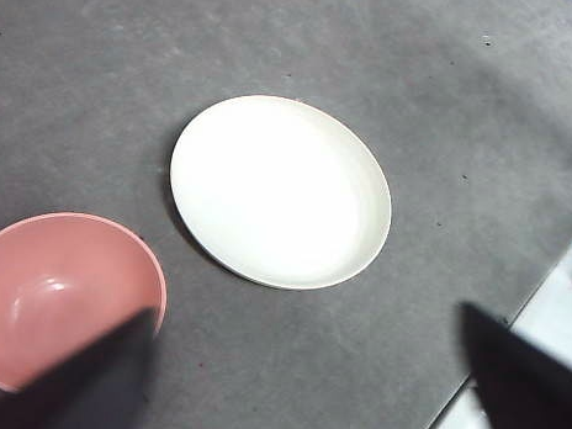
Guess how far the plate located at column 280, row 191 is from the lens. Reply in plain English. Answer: The camera sees the plate located at column 280, row 191 at a depth of 51.1 centimetres.
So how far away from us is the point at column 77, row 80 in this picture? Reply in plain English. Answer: From the look of it, the point at column 77, row 80 is 51.6 centimetres from the camera.
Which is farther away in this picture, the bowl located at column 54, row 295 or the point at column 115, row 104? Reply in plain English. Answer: Looking at the bowl located at column 54, row 295 and the point at column 115, row 104, the one further back is the point at column 115, row 104.
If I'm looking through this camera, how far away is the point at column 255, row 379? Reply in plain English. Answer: In this image, the depth of the point at column 255, row 379 is roughly 42.0 centimetres.
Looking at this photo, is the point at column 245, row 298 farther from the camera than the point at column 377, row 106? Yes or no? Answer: no
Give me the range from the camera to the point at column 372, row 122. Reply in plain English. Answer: From the look of it, the point at column 372, row 122 is 60.7 centimetres from the camera.
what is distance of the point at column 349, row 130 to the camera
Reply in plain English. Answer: Along the camera's viewing axis, the point at column 349, row 130 is 55.7 centimetres out.
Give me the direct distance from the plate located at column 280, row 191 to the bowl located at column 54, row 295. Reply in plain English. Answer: The Euclidean distance from the plate located at column 280, row 191 to the bowl located at column 54, row 295 measures 20.4 centimetres.
